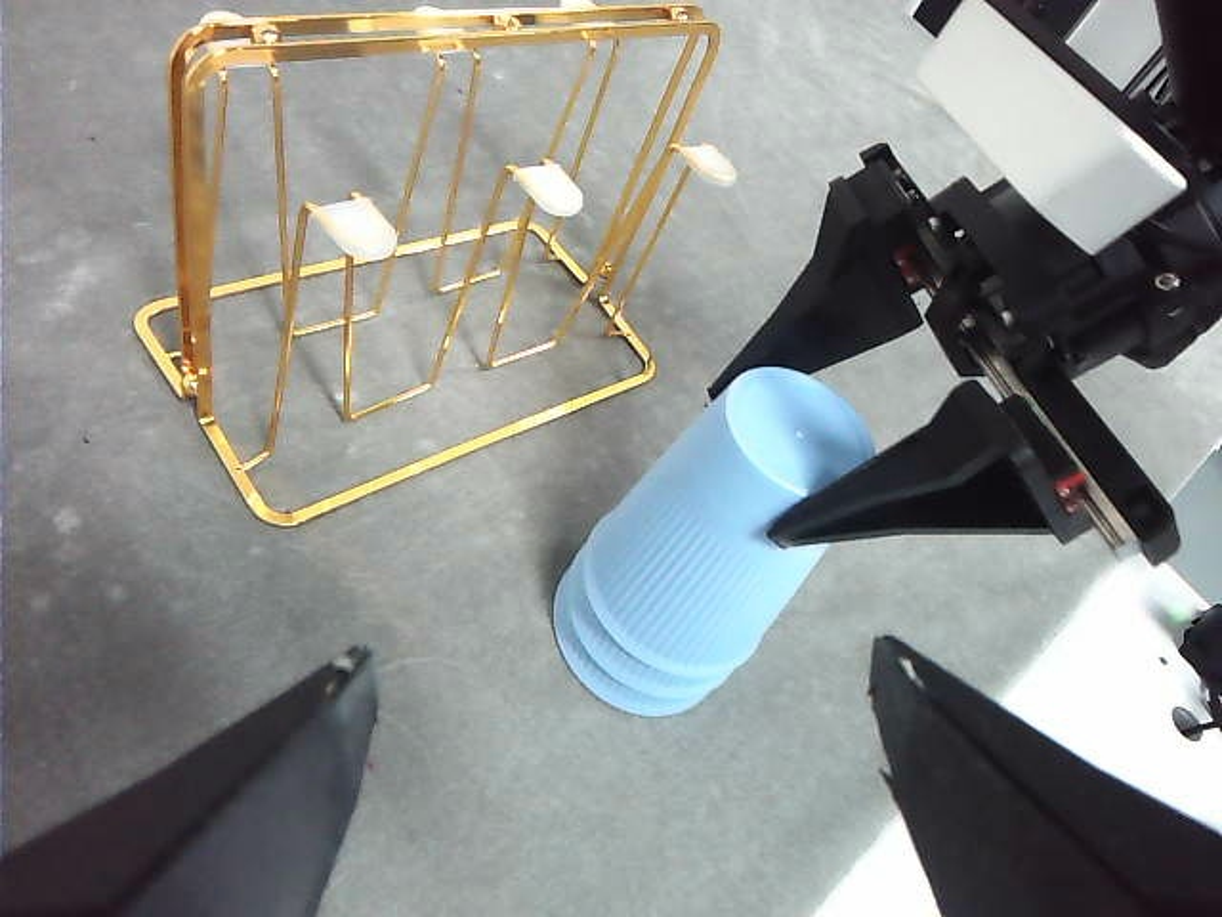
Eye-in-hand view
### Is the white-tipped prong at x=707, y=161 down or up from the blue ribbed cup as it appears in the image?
Up

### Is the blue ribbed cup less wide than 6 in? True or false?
True

